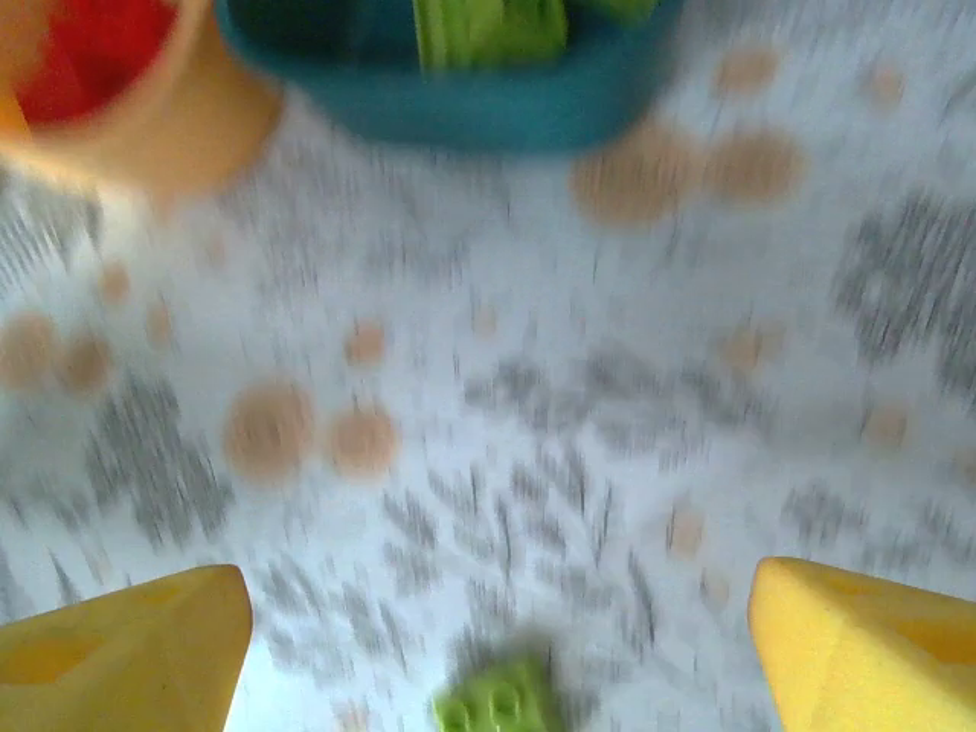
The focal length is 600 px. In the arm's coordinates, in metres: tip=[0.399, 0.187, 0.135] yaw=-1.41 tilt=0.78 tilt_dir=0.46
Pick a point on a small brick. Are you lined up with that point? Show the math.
Small brick: pixel (496, 703)
Spot straight below the gripper: (591, 566)
Gap right in the image ~ -0.027 m
Gap up in the image ~ -0.038 m
Image right, in the arm's axes = (cos(yaw), sin(yaw)) = (cos(-1.41), sin(-1.41)) = (0.160, -0.987)
Image up, in the arm's axes = (-sin(yaw), cos(yaw)) = (0.987, 0.160)
Move = gap right * image right + gap up * image up = -0.027 * (0.160, -0.987) + (-0.038) * (0.987, 0.160) = (-0.042, 0.021) m
Target = tip + move = (0.399, 0.187) + (-0.042, 0.021) = (0.357, 0.208) m
Distance to move = sqrt((-0.042)**2 + 0.021**2) = 0.047 m
Lined up (within 0.02 m)? 0.047 >= 0.02, so no
